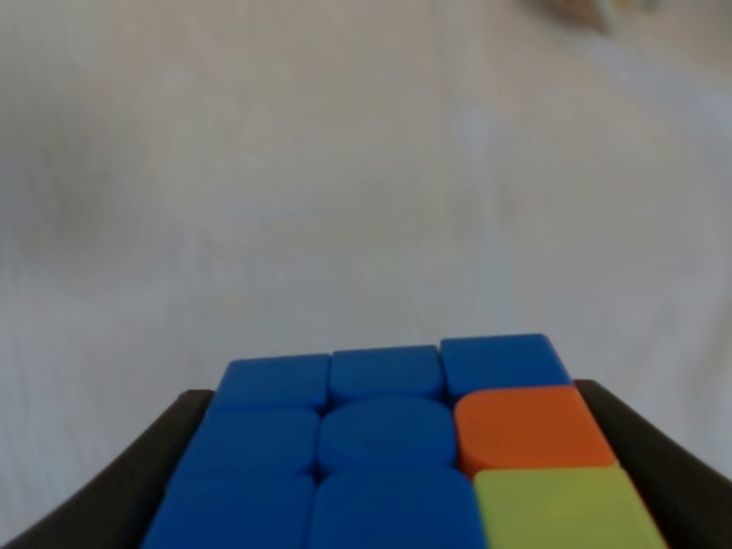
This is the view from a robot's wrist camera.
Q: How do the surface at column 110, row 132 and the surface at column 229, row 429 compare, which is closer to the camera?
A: the surface at column 229, row 429
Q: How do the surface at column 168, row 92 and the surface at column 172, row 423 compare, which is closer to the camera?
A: the surface at column 172, row 423
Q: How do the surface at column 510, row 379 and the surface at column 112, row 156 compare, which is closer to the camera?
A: the surface at column 510, row 379
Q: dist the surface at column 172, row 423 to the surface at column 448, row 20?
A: 21.6 cm
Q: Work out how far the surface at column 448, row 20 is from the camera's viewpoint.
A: 26.7 cm
